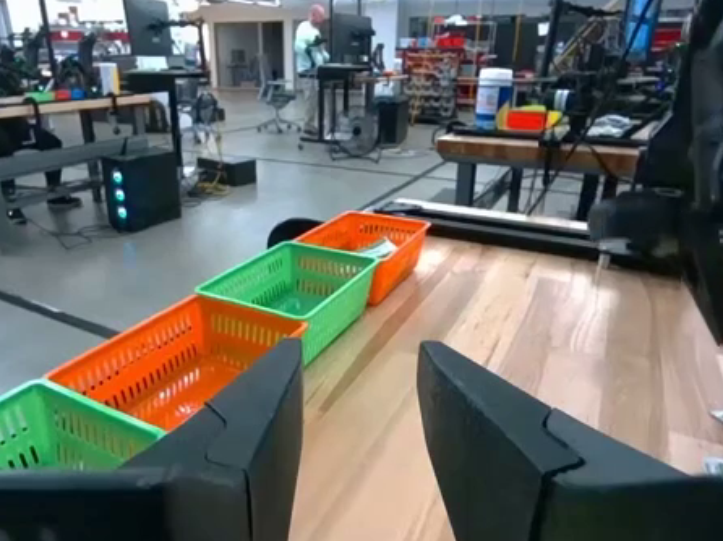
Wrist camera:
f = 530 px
### I'm the arm. In my wrist camera, how far is the green basket at pixel (42, 428) above or below where I'm pointing (centimeters)? Number only. Count up as positive.
-14.0

### Please report the left/right offset of the green basket at pixel (42, 428) from the gripper. Measure in centimeters. Number only. Positive means right.
-18.2

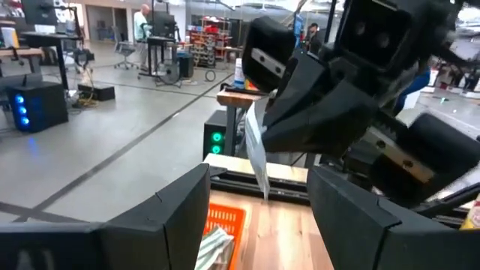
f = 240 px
### I'm the arm. In my wrist camera, how far is the white packet at pixel (253, 119) above or below where I'm pointing (centimeters)? Number only. Use signs: + is up.
1.7

### Please report the left/right offset of the white packet at pixel (253, 119) from the gripper. Measure in centimeters. Number only. Positive means right.
-0.3

